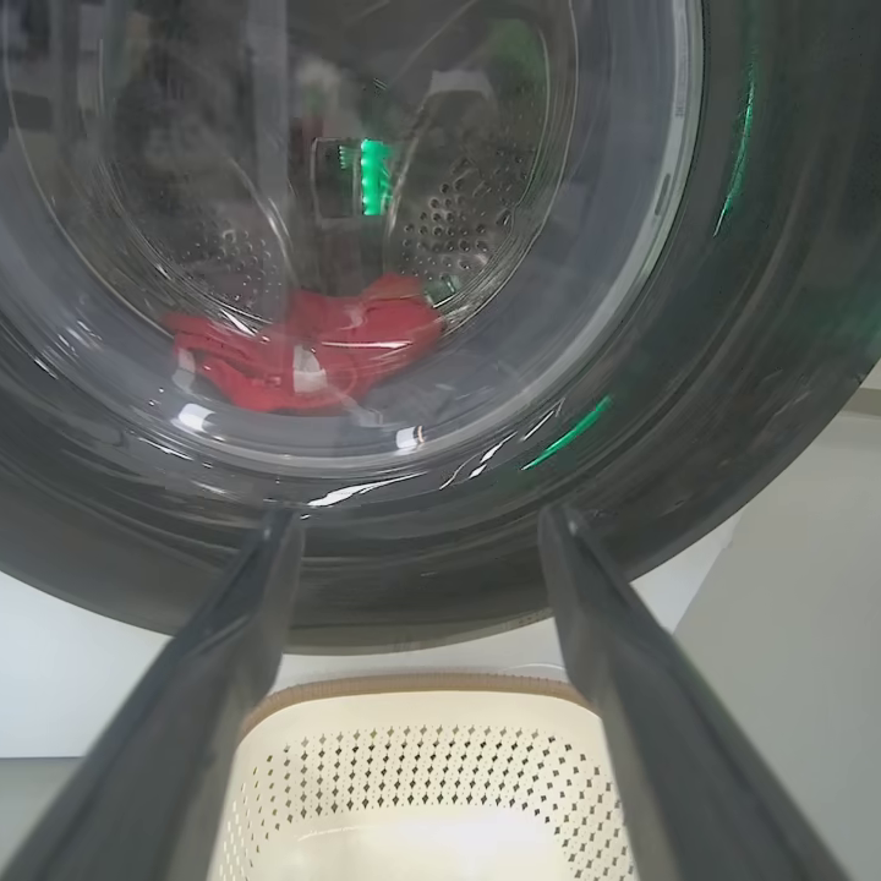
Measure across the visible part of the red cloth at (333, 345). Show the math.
True span ~ 14.6 cm
Edges: (198, 371), (441, 326)
Apparent span = sqrt((441 - 198)**2 + (371 - 326)**2) = 247 px
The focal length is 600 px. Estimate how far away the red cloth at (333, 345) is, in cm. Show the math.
Distance from the camera = focal length * true span / apparent span = 600 * 14.6 / 247 = 35.5 cm
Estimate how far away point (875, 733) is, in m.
0.633
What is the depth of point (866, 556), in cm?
91.8
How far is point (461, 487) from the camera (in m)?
0.326
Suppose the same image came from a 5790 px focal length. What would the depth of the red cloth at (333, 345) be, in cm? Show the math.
Distance from the camera = focal length * true span / apparent span = 5790 * 14.6 / 247 = 342.2 cm
